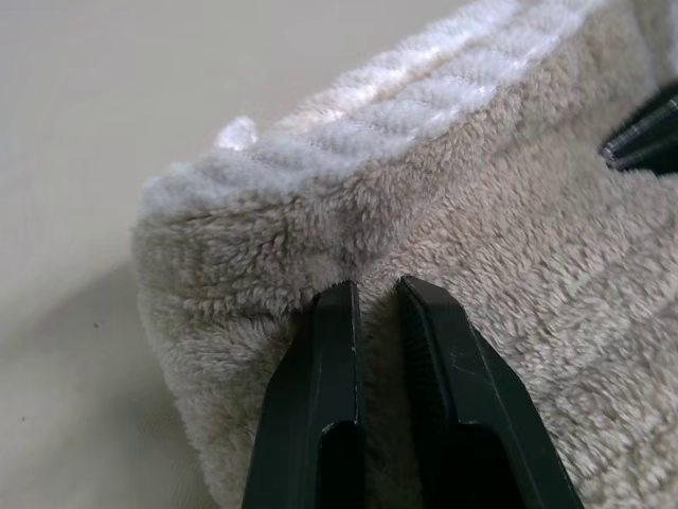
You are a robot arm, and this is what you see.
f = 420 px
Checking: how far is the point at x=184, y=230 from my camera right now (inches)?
Roughly 2.9 in from the viewpoint.
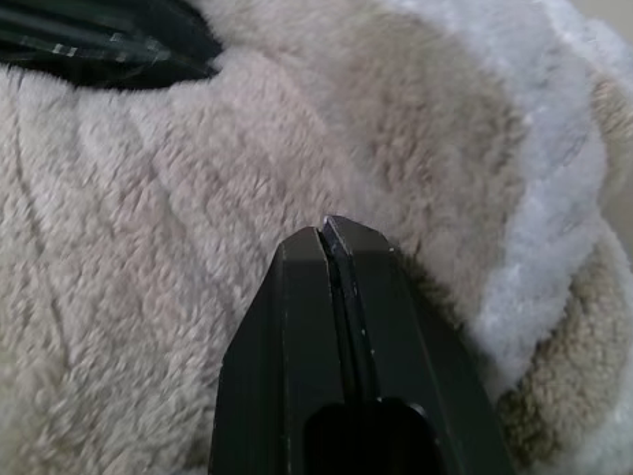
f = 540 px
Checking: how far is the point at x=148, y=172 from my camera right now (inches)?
Roughly 4.0 in from the viewpoint.
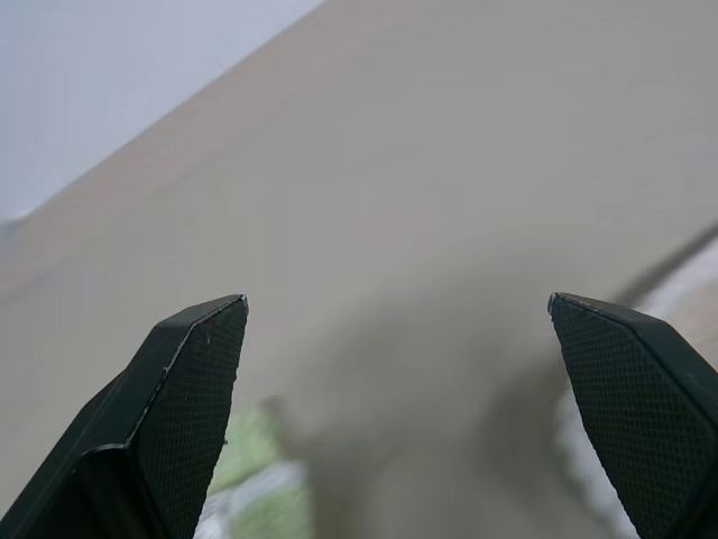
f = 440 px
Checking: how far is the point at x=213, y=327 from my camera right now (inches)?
Roughly 3.3 in from the viewpoint.
